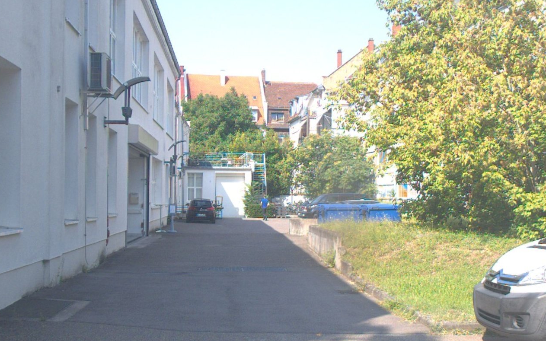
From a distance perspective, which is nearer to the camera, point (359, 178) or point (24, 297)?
point (24, 297)

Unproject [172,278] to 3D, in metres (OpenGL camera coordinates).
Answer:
(-2.07, -2.11, -14.27)

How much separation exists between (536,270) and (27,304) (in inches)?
270

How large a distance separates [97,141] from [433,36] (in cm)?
845

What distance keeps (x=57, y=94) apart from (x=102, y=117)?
4867 millimetres

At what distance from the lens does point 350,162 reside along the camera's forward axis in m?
62.3

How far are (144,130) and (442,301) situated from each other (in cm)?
1841

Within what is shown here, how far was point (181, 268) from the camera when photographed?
16.2 metres

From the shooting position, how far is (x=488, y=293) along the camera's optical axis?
25.2 feet

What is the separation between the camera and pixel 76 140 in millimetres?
14190

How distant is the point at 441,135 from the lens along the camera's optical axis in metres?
14.4

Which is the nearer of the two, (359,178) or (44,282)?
(44,282)

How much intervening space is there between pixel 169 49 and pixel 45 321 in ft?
88.9

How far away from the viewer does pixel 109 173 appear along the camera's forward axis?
65.8 ft

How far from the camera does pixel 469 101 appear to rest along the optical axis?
1712 cm

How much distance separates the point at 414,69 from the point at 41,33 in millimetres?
9487

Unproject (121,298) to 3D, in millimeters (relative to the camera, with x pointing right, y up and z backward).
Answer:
(-2345, -1894, -10741)

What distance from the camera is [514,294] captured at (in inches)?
277

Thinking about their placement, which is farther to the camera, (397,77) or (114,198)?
(114,198)

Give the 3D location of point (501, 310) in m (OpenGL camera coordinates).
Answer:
(2.39, -1.40, -7.29)

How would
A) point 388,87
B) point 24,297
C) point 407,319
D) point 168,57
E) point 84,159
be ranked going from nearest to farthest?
1. point 407,319
2. point 24,297
3. point 84,159
4. point 388,87
5. point 168,57

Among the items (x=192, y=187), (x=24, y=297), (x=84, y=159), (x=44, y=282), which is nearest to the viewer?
(x=24, y=297)

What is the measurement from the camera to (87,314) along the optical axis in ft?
30.1
